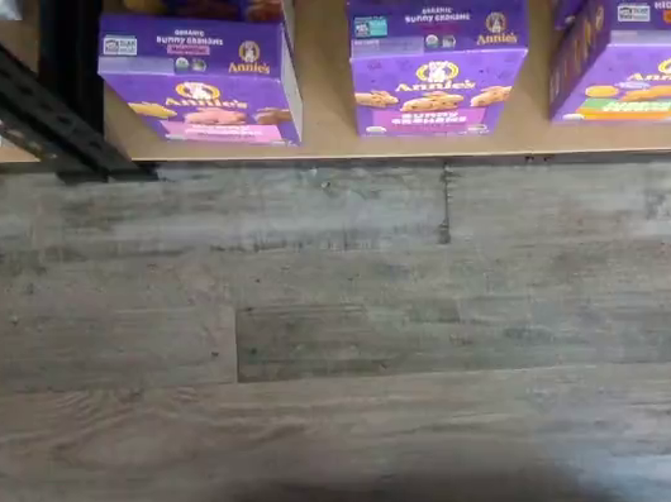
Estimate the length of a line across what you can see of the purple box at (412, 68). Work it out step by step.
Physical size ≈ 13.6 cm
Edges: (352, 68), (519, 68)
Size in pixels = 519 - 352 = 167 px
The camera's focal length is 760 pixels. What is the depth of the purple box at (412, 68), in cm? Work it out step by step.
Depth = focal length × physical size / size in pixels = 760 × 13.6 / 167 = 61.9 cm
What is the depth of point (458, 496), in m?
0.83
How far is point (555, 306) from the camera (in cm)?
84.8
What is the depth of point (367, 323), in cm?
84.1
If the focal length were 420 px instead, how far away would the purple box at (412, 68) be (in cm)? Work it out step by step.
Depth = focal length × physical size / size in pixels = 420 × 13.6 / 167 = 34.2 cm
